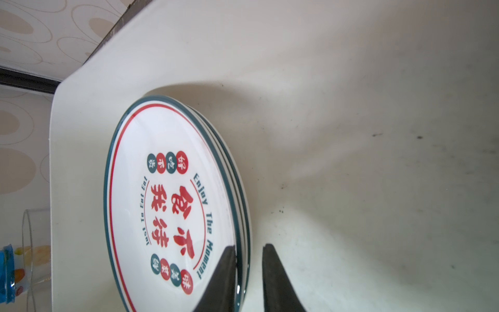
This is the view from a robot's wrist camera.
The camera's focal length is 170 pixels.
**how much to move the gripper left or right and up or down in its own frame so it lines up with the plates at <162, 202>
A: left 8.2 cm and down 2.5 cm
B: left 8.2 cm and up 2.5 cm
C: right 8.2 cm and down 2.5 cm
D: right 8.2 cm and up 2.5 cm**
A: left 8.2 cm and down 2.5 cm

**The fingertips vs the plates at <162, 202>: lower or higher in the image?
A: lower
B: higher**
A: lower

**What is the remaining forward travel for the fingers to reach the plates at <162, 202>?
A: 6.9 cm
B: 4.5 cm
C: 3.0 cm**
A: 6.9 cm

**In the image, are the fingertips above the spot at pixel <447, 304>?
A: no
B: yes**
B: yes

